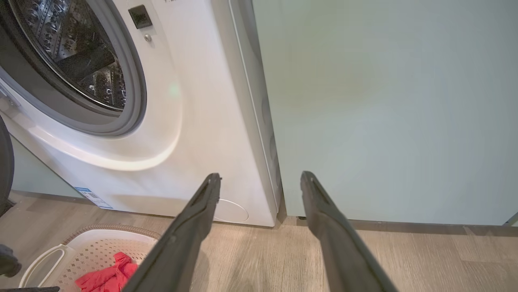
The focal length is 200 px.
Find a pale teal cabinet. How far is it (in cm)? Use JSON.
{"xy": [384, 101], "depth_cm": 22.9}
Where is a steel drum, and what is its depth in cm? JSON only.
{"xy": [77, 53], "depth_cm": 48.7}
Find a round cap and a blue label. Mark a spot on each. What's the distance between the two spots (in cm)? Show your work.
Round cap: at (230, 211), depth ≈ 47.2 cm
Blue label: at (90, 196), depth ≈ 60.0 cm
Offset in the image plane ≈ 45.7 cm
Depth offset = 60.0 − 47.2 = 12.8 cm
Straight-line distance = √(offset in the image plane² + depth offset²) = √(45.7² + 12.8²) = 47.5 cm
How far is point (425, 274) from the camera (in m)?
0.386
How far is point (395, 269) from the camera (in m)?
0.401
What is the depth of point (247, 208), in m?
0.448
